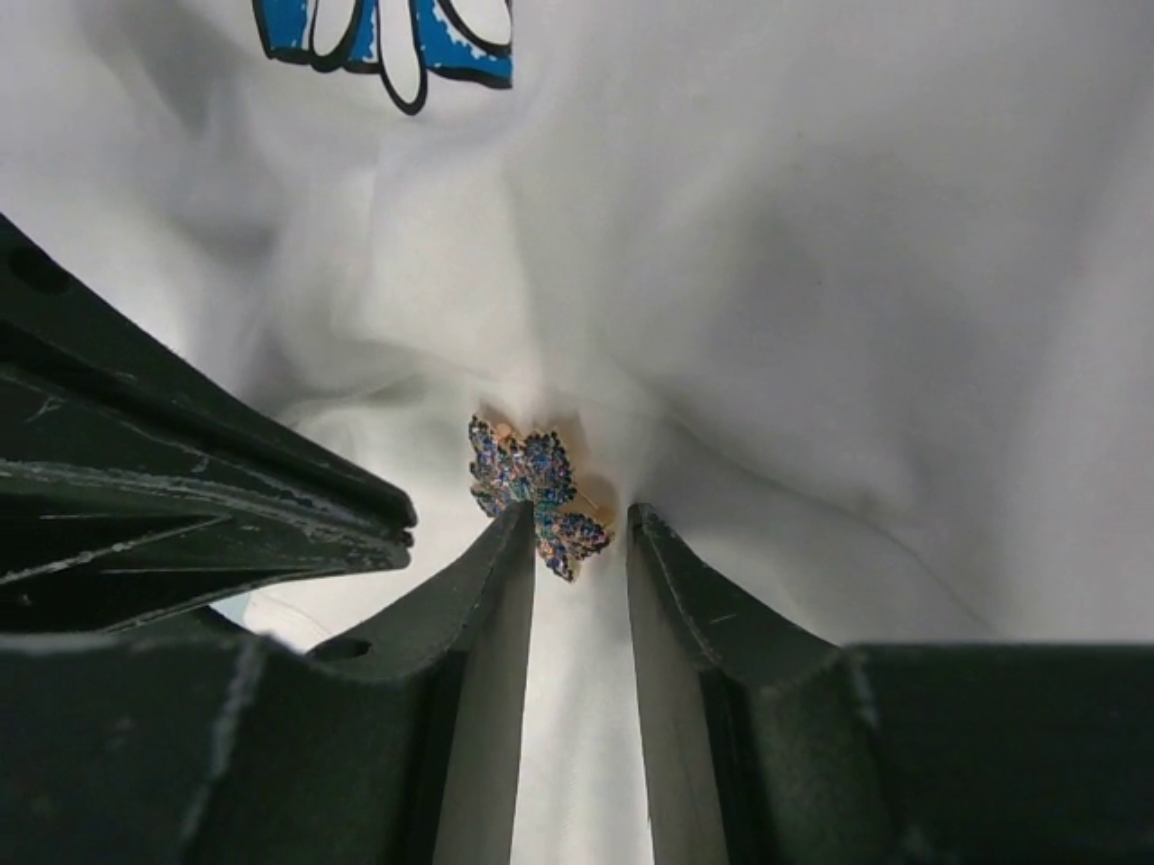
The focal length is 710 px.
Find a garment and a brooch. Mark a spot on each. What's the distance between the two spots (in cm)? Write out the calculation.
Garment: pixel (819, 253), depth ≈ 10.8 cm
Brooch: pixel (514, 467), depth ≈ 16.1 cm
Difference in the image plane ≈ 6.3 cm
Depth difference = 16.1 - 10.8 = 5.3 cm
Total distance = √(difference in the image plane² + depth difference²) = √(6.3² + 5.3²) = 8.2 cm
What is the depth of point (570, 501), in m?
0.155
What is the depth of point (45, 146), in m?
0.219
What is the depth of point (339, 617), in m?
0.224
